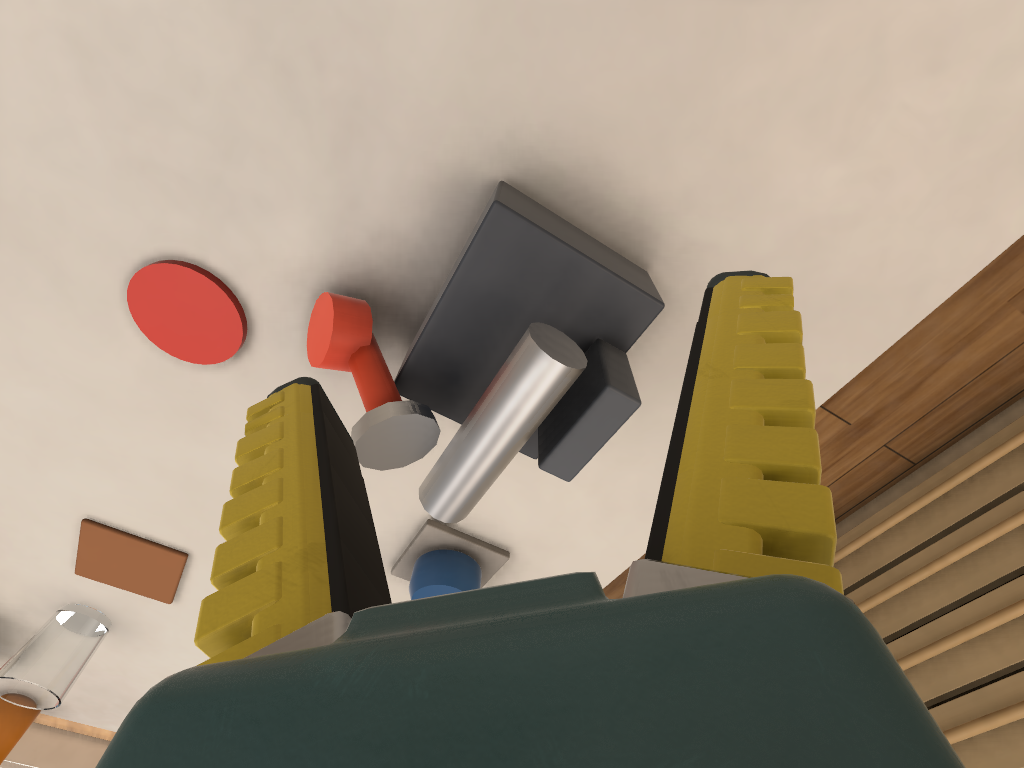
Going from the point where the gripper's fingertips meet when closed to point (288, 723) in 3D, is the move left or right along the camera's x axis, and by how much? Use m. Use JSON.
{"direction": "left", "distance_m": 0.021}

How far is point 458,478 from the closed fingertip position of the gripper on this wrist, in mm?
108

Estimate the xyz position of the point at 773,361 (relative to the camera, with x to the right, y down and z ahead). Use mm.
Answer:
(47, -4, 88)

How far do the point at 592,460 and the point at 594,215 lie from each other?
18.0 centimetres

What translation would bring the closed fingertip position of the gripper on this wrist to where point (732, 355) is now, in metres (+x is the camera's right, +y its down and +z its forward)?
(0.042, -0.002, -0.047)

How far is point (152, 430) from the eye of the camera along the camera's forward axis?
1.209 feet

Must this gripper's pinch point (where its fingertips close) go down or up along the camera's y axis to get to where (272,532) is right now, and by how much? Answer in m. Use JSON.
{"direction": "down", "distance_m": 0.030}

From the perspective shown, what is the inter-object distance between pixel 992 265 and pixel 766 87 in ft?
4.398

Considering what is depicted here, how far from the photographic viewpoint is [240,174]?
265 millimetres

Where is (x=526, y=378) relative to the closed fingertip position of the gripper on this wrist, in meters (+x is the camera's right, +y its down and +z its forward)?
(0.006, 0.002, 0.061)

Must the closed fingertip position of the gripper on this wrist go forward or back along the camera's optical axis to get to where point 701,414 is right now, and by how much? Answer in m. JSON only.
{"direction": "back", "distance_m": 0.057}

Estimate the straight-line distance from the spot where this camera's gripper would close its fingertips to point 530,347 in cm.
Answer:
6.0

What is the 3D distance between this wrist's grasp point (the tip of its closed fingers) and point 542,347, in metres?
0.059

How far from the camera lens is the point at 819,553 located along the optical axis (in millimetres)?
61

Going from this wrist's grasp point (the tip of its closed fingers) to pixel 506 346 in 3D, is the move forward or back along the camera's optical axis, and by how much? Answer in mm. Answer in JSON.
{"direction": "forward", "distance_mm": 122}

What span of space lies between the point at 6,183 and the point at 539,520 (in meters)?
0.402

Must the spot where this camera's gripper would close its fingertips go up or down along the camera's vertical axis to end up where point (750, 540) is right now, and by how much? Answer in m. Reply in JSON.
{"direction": "down", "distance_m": 0.023}

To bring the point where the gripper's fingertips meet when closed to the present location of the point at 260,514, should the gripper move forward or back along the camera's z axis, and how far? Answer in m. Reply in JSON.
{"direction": "back", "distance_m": 0.048}

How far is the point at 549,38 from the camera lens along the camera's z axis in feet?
0.743

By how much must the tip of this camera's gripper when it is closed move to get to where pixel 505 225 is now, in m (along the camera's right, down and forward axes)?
(-0.003, -0.070, 0.087)
